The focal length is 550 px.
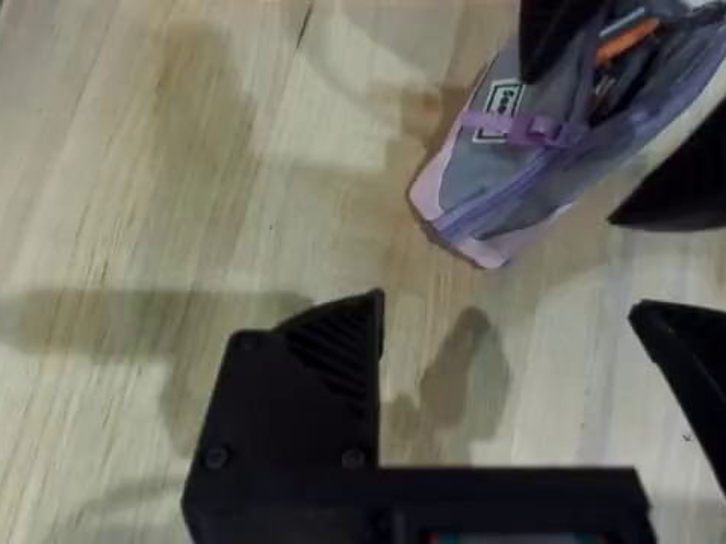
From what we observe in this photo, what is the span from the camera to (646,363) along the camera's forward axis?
1.172 feet

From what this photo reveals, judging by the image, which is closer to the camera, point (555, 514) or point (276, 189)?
point (555, 514)

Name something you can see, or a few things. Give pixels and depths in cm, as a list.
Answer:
- small white label [507, 111]: 28.7 cm

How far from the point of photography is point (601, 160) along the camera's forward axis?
10.67 inches

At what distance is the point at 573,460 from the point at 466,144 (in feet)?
0.66

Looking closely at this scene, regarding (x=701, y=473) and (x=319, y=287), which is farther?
(x=701, y=473)

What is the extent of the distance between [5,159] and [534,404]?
309 mm

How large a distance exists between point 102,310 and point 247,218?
0.08 m

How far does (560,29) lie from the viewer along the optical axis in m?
0.26

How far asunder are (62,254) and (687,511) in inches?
15.66

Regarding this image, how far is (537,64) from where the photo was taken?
0.27m

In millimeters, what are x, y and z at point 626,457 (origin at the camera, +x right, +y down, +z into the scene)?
(167, 117, 341)

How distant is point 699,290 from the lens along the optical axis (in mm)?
381

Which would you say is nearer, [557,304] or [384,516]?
[384,516]

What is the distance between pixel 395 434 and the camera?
300mm

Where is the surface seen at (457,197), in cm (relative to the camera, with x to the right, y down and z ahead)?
(5.0, -3.9, 28.8)

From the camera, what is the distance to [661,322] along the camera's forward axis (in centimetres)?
19.6

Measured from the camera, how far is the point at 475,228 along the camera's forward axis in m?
0.29
